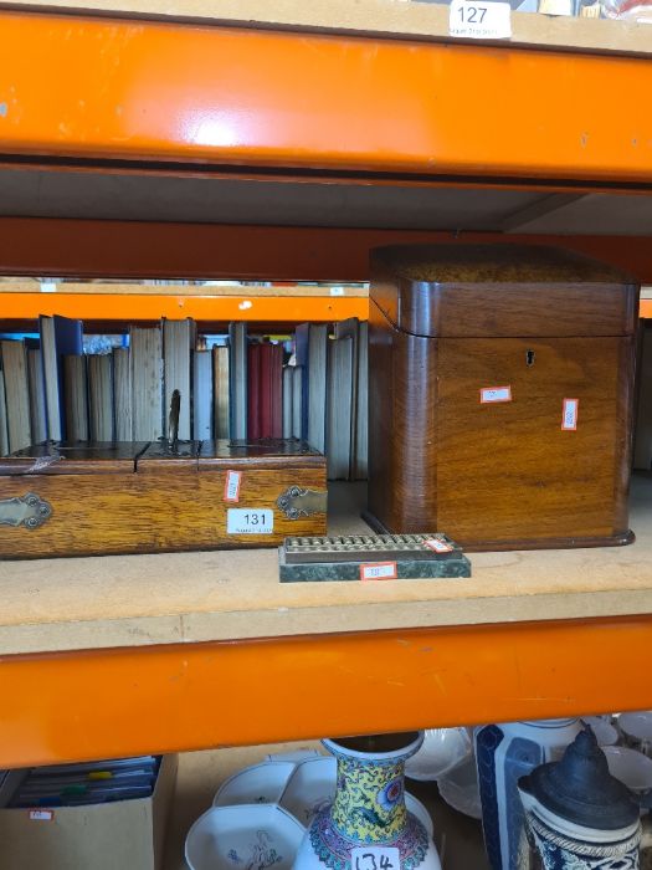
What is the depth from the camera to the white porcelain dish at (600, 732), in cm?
95.0
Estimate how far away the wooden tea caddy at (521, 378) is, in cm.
60.0
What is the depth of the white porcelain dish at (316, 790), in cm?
93.4
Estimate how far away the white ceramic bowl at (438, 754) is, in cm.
102.6
